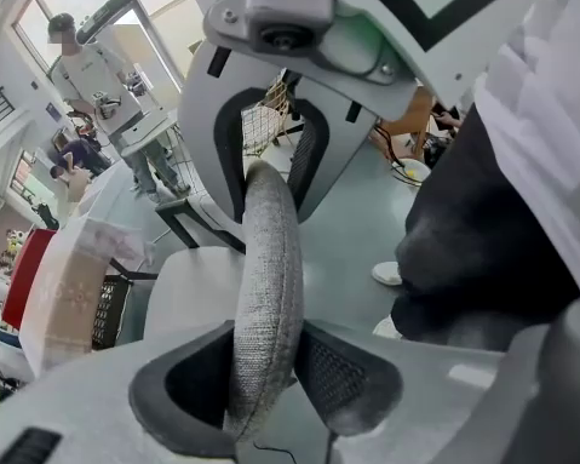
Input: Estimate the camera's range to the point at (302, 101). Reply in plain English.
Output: Somewhere near 3.1 inches.
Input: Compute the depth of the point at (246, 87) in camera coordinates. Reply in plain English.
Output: I'd say 2.7 inches.
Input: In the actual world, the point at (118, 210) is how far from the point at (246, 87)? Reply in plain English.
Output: Roughly 106.7 inches.
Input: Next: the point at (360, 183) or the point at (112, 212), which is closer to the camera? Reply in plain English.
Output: The point at (360, 183) is closer.
